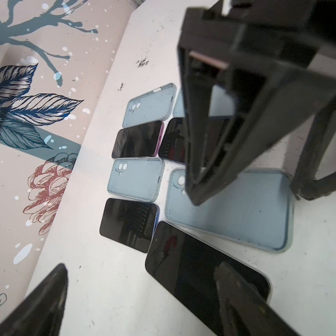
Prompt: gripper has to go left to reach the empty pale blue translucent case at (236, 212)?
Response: No.

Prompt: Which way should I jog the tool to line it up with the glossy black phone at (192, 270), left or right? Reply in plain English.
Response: Right!

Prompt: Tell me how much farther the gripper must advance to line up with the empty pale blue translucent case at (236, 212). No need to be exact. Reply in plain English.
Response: Something like 107 mm.

